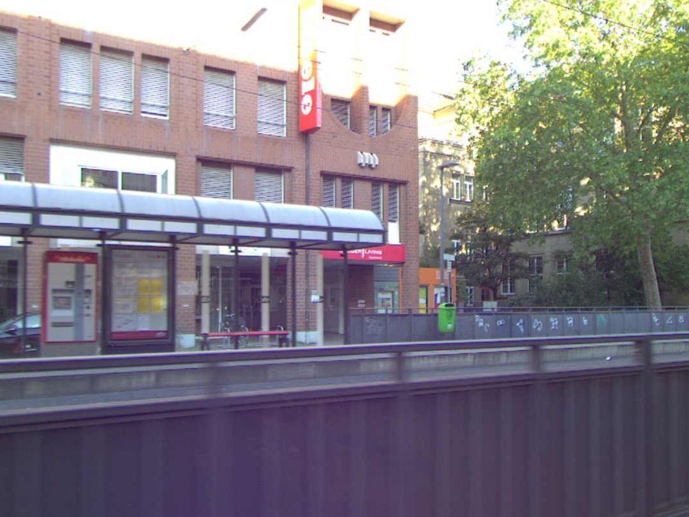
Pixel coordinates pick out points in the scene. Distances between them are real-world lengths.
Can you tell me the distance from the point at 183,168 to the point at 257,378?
13031 millimetres

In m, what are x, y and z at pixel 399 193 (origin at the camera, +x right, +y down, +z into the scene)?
(2.35, -2.68, 27.88)

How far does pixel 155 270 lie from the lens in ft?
41.1

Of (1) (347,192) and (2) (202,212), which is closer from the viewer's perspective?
(2) (202,212)

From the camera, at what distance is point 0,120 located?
19.2 m

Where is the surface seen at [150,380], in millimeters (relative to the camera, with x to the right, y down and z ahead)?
(-3196, 1922, 10239)

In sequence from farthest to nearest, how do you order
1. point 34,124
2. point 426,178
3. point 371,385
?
point 426,178
point 34,124
point 371,385

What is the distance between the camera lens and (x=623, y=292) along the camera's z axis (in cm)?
3863

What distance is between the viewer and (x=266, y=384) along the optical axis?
34.3 ft

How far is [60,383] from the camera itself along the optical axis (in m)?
9.44

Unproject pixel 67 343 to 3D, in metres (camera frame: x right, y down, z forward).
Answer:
(-4.94, 1.45, 11.08)

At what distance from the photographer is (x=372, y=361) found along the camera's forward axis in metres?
12.6

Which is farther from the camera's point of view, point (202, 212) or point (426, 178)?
point (426, 178)

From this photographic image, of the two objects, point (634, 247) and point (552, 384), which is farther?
point (634, 247)

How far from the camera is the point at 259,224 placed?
12.2 m

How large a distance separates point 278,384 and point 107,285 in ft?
13.4

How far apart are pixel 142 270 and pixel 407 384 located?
564cm

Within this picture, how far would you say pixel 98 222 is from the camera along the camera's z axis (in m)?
10.5

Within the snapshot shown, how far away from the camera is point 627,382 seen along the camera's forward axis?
2.97 m

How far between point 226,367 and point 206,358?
1.50 ft

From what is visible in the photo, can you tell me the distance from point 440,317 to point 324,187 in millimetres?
11206

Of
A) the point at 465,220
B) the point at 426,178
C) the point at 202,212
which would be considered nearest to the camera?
the point at 202,212

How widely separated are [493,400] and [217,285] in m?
18.8
